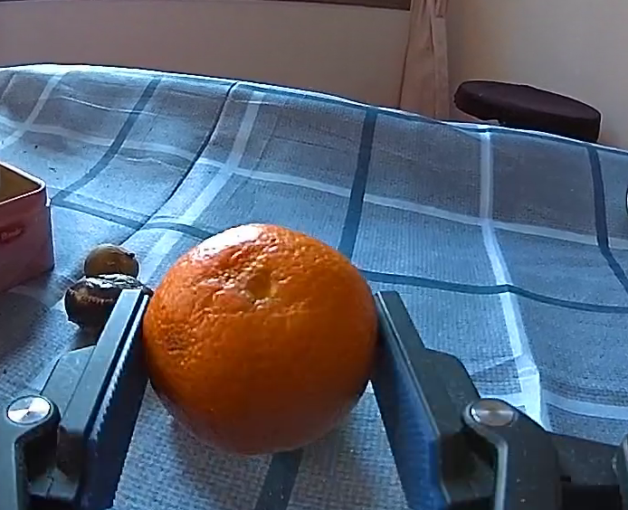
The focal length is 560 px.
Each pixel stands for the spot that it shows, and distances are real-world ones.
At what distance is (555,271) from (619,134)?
217.2 centimetres

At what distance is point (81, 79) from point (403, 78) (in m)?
2.114

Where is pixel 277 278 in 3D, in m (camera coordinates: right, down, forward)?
(-0.006, 0.004, 0.100)

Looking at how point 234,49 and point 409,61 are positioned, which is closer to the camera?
point 234,49

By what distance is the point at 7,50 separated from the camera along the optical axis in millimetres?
1085

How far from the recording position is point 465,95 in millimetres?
2014

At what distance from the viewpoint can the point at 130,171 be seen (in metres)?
0.420

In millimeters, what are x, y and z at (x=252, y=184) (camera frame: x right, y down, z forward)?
(-47, -54, 420)

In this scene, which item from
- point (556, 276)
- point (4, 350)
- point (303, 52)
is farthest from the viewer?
point (303, 52)

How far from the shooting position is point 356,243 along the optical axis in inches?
14.79

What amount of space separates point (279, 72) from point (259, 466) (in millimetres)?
1774

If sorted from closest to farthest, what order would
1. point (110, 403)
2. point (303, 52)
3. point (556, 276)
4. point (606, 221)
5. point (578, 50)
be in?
1. point (110, 403)
2. point (556, 276)
3. point (606, 221)
4. point (303, 52)
5. point (578, 50)

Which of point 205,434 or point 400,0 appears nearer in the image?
point 205,434

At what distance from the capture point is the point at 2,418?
0.241 ft

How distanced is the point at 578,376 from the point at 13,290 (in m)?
0.297

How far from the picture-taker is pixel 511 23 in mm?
2267

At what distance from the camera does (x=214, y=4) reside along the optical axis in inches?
59.03

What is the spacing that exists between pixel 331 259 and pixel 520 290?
259mm

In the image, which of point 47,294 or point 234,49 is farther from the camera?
point 234,49

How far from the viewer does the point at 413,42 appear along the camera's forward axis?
2.320 meters

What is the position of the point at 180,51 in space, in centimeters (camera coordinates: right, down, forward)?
(-37.8, -57.4, 147.5)

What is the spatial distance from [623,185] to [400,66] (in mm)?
2115

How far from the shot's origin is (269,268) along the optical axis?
0.101 m
